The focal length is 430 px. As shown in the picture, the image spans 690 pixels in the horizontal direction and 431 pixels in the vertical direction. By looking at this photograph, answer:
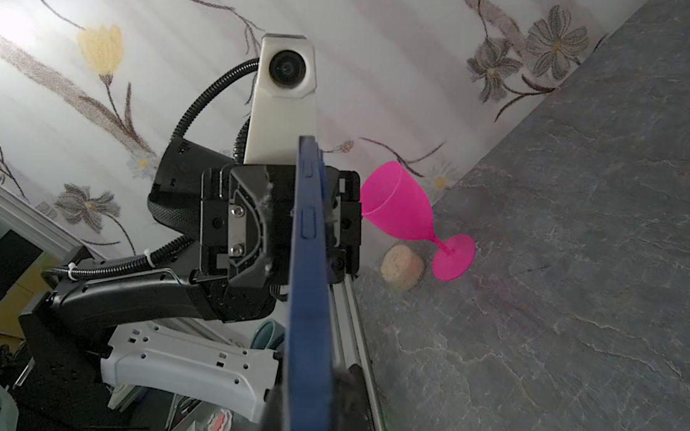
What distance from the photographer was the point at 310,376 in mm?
75

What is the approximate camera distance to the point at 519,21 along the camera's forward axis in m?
0.70

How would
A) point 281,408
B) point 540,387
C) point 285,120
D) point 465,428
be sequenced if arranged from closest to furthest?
point 281,408 → point 285,120 → point 540,387 → point 465,428

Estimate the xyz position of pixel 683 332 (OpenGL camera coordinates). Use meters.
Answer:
(0.284, -0.090, -0.399)

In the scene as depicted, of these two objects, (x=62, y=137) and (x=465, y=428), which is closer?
(x=465, y=428)

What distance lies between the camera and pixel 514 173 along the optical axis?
0.67 m

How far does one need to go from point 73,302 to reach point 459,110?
63.1 centimetres

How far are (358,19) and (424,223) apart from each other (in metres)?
0.32

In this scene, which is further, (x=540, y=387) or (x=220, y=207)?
(x=540, y=387)

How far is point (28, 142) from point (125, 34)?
248mm

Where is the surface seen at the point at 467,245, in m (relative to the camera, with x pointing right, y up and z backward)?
(0.177, -0.037, -0.650)

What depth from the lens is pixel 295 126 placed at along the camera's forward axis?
26.7cm

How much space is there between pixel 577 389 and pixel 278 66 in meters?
0.39

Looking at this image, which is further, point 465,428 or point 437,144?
point 437,144

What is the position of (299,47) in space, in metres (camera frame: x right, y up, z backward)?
(-0.027, 0.095, -0.247)

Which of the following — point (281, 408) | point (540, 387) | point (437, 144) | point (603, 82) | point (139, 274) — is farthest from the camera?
point (437, 144)

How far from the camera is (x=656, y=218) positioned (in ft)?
1.54

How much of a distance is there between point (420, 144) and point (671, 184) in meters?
0.37

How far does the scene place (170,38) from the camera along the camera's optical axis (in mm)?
634

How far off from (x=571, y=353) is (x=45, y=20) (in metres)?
0.81

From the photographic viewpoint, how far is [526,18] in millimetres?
698

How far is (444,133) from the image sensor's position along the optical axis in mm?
769

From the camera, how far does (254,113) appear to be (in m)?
0.26
